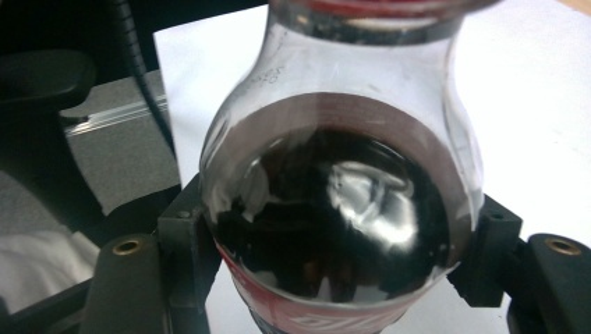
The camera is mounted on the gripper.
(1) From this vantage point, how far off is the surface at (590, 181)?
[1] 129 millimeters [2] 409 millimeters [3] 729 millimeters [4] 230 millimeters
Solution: 4
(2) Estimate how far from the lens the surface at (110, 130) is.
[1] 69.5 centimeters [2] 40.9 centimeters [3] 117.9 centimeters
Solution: 3
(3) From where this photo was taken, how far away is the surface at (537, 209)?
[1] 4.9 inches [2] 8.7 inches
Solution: 2
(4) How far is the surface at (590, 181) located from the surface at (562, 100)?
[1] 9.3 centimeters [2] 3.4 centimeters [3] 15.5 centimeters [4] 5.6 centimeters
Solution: 1
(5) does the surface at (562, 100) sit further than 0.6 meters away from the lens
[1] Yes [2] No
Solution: 2
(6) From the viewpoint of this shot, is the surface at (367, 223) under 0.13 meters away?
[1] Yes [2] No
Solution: 1
